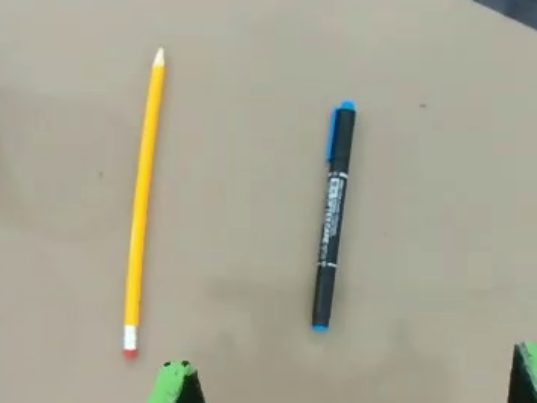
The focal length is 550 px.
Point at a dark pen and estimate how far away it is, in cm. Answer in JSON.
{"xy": [341, 123], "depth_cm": 30.9}
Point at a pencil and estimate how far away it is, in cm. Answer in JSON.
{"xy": [147, 148], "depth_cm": 29.0}
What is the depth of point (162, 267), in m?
0.285
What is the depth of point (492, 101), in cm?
34.0
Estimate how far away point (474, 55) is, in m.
0.344
